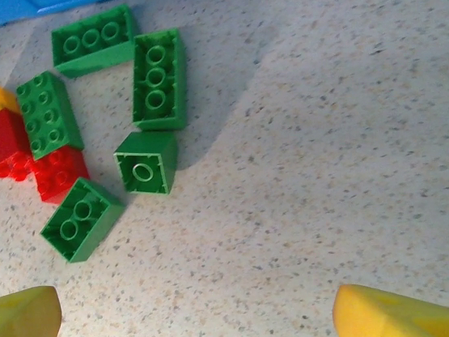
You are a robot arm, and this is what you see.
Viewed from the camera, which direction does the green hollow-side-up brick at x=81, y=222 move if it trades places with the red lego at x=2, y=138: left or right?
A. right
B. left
B
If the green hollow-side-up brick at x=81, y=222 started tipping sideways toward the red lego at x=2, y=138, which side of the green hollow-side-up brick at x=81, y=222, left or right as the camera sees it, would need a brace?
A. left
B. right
A
